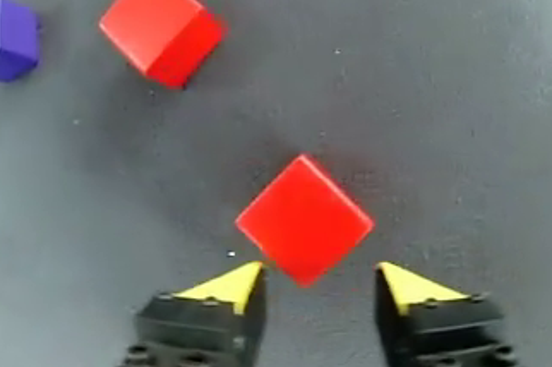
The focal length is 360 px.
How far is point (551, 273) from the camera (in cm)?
12.9
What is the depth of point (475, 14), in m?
0.136
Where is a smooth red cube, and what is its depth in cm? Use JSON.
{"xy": [300, 222], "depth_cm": 10.2}
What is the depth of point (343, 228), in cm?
10.2
